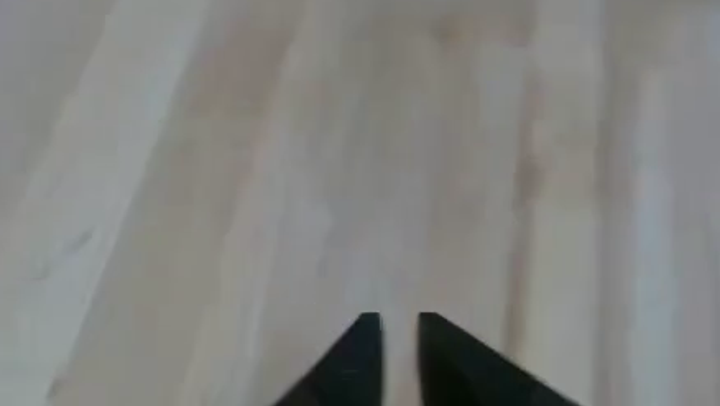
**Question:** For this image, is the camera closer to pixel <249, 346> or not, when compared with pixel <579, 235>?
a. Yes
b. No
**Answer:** a

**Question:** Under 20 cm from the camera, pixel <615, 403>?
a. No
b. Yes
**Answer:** a

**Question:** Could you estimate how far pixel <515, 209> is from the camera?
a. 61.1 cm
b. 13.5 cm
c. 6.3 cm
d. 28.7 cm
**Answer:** d

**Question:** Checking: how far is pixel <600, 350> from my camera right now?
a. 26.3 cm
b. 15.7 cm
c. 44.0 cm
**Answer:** a

